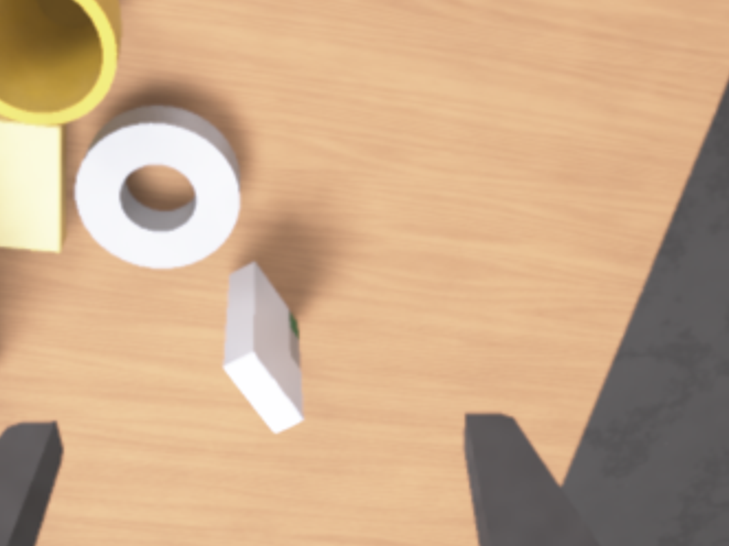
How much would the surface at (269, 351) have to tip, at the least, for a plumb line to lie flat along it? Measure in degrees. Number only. 0
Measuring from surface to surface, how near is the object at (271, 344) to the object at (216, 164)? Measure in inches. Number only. 0.9
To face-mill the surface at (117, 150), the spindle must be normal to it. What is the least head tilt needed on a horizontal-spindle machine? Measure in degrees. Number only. 90
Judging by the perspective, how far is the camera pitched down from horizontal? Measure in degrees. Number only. 58
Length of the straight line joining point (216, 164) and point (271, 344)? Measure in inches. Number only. 3.1
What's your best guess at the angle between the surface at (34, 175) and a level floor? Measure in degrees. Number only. 0
